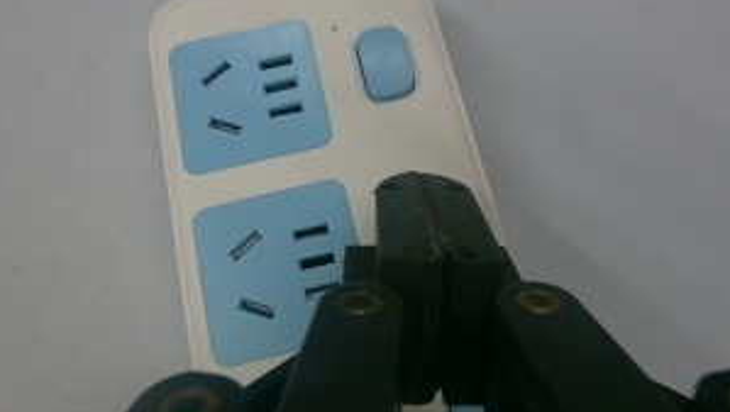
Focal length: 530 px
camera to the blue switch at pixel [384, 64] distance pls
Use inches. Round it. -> About 5 in
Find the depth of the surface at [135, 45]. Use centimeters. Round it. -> About 16 cm
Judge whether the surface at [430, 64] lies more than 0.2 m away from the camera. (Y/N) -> N
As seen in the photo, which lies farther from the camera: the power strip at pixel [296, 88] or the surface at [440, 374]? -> The power strip at pixel [296, 88]
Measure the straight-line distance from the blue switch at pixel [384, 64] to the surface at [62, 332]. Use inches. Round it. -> About 4 in
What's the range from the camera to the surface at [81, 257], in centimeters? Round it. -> About 15 cm
